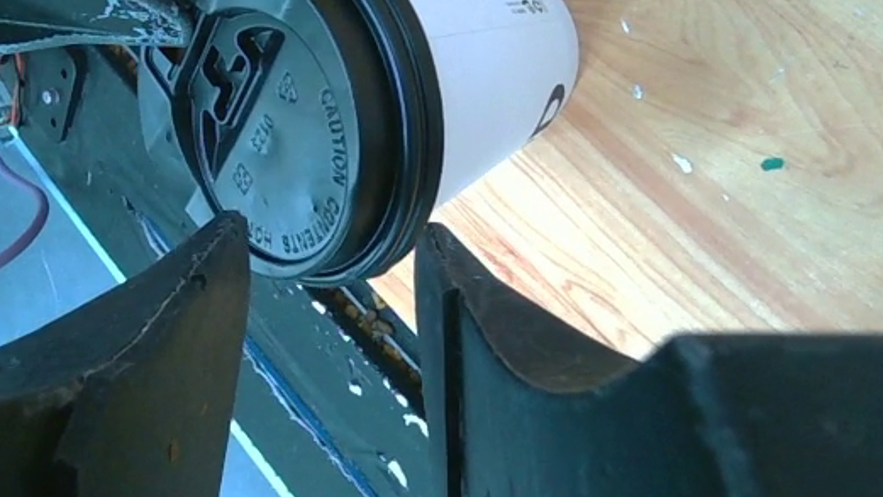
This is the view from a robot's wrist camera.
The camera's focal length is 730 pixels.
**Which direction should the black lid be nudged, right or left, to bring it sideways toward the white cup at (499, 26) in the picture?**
right

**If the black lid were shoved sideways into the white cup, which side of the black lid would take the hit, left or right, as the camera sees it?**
right

